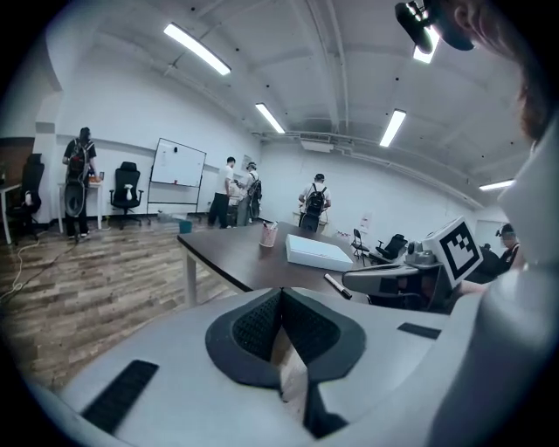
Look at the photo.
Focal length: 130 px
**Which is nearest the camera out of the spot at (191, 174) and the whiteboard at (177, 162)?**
The nearer one is the whiteboard at (177, 162).

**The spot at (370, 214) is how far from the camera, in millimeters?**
About 3457 mm.

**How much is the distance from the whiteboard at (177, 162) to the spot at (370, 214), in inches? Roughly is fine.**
Just about 204 in.

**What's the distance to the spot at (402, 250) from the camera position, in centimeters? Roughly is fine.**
It's about 291 cm away.

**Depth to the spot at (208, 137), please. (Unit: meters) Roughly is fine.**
Approximately 2.90 m.

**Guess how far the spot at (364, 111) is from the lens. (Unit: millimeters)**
Looks like 2215 mm.

